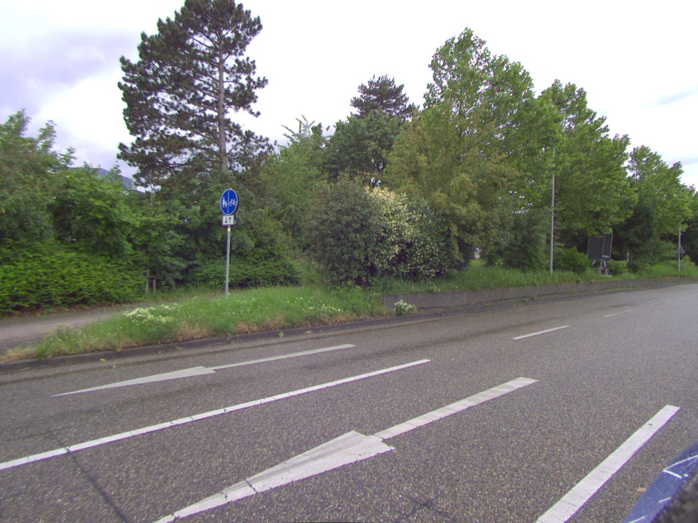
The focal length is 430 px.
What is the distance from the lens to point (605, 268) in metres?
27.2

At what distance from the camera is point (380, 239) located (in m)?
13.4

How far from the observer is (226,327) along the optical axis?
27.4ft

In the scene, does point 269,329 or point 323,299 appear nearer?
point 269,329

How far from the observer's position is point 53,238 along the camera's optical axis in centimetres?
1223

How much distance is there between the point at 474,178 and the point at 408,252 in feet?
12.2

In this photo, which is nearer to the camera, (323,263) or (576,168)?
(323,263)

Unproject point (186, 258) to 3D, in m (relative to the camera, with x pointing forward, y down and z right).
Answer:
(18.93, -0.14, -7.23)

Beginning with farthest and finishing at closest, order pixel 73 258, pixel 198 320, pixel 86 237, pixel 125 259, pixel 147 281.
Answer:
1. pixel 147 281
2. pixel 125 259
3. pixel 86 237
4. pixel 73 258
5. pixel 198 320

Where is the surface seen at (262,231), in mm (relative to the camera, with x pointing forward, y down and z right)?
(19503, -1319, -3944)

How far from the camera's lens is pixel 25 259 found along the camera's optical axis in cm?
1083

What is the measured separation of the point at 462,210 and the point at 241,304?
25.6ft

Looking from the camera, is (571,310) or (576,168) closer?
(571,310)

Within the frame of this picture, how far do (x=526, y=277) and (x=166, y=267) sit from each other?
49.0ft

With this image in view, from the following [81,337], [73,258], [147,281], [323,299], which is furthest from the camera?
[147,281]

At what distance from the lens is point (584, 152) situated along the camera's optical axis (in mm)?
22867

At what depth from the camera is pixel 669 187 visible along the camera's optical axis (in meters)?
37.8

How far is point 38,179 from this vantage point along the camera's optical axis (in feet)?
39.8

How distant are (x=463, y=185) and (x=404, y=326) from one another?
21.7 ft

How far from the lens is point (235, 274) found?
18.2 metres

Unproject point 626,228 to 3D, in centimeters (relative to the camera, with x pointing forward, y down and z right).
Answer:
(3237, -230, 2011)

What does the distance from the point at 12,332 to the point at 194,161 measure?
47.1ft

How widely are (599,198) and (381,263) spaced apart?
1912 cm
